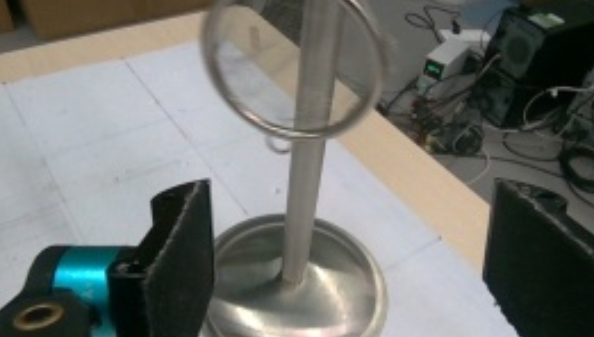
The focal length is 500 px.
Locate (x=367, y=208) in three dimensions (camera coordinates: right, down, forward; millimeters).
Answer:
(64, 36, 446)

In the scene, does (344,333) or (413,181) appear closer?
(344,333)

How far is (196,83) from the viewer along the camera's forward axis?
570 mm

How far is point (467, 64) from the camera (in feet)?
5.943

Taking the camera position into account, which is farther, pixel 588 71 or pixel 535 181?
pixel 588 71

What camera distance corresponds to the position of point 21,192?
16.65 inches

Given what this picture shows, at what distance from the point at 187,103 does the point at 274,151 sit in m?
0.119

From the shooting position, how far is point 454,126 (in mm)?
1602

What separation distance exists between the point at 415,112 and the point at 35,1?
1351 millimetres

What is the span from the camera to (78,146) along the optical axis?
0.473 m

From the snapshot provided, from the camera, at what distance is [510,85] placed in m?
1.576

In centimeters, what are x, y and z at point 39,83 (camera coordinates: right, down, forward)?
(-27.9, -9.2, 54.2)

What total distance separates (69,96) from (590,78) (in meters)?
1.507

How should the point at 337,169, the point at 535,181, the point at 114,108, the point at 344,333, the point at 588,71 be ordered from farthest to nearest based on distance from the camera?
1. the point at 588,71
2. the point at 535,181
3. the point at 114,108
4. the point at 337,169
5. the point at 344,333

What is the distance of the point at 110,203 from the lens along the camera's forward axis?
0.423m

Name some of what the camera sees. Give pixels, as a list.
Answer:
- ring [294,35]

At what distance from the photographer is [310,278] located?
0.376 meters

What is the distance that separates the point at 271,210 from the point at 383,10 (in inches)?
79.96
